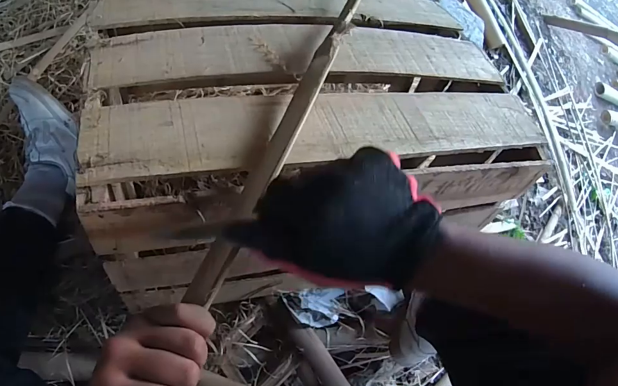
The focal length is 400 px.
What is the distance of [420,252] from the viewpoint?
10.50 inches

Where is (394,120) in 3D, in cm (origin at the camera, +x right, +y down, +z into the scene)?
(9.7, -7.9, 42.6)

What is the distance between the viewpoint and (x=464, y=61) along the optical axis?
0.540 metres

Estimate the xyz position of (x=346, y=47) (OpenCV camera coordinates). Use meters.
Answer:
(0.053, -0.181, 0.473)

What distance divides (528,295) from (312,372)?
18.35 inches

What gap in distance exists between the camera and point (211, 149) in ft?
1.129

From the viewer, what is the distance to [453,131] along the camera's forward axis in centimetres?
44.2

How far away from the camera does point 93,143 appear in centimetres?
31.4

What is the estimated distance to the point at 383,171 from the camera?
0.896 feet

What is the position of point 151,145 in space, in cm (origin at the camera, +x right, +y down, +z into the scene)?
(-13.9, -4.3, 32.9)

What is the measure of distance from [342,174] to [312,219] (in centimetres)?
3.6

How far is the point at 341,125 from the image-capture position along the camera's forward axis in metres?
0.401

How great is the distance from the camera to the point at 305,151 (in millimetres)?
370

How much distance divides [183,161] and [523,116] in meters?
0.472

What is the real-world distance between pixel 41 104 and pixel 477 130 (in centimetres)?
71.4

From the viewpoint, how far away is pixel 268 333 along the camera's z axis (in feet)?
2.027

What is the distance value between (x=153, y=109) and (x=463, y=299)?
31.9 cm
